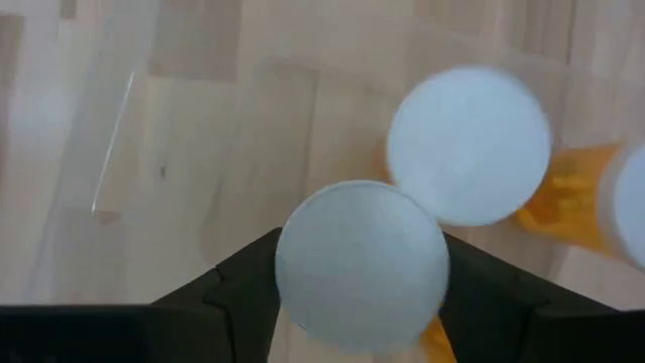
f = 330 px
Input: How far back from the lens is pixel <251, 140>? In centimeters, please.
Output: ~16.7 cm.
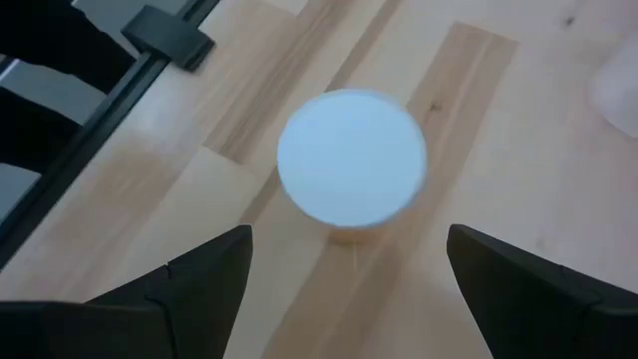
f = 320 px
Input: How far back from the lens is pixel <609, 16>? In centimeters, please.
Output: ~17.8 cm.
